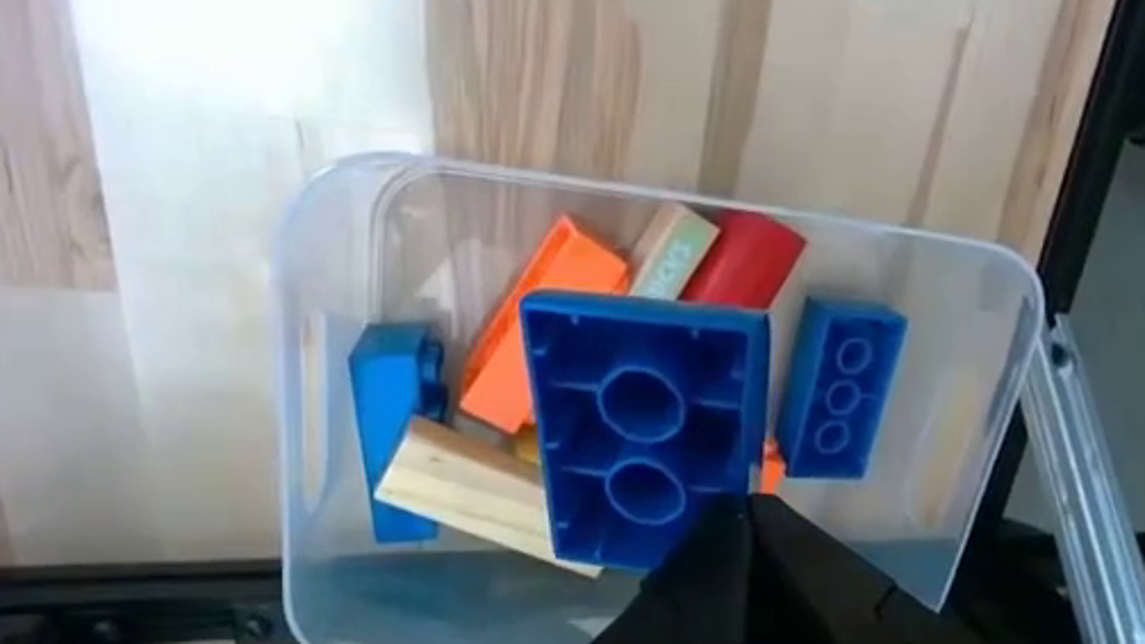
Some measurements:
If we want the blue block near x=850, y=331 and the blue brick near x=399, y=392 less likely to touch, which way should the blue brick near x=399, y=392 be nudged sideways in the picture, right or left? -> Left.
Which vertical edge of the picture, left or right, is nearest to the blue block near x=850, y=331? -> Right.
If we cropped this photo down to only its left half, would the blue brick near x=399, y=392 still be in it? -> Yes.
